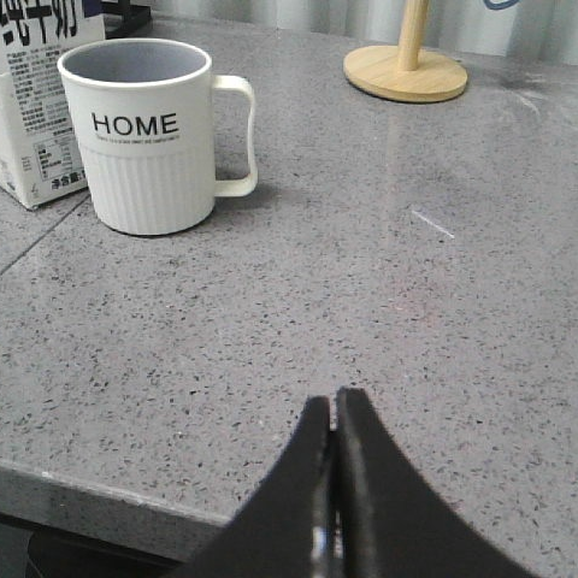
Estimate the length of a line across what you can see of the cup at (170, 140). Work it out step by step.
True size ≈ 11.4 cm
Edges: (145, 39), (192, 224)
Apparent size = √((192 − 145)² + (224 − 39)²) = 191 px
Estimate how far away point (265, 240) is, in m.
0.370
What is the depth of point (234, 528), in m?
0.072
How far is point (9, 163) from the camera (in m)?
0.361
